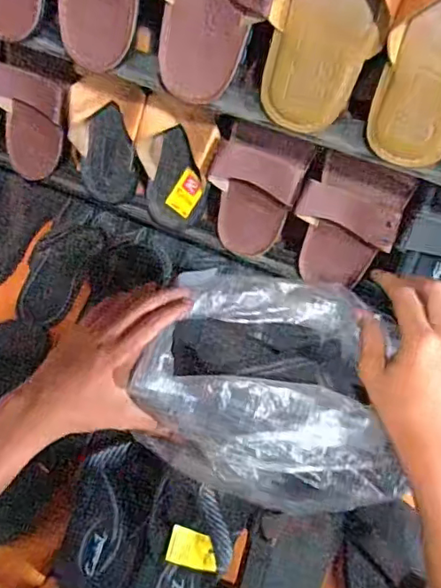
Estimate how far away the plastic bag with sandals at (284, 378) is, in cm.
48.5
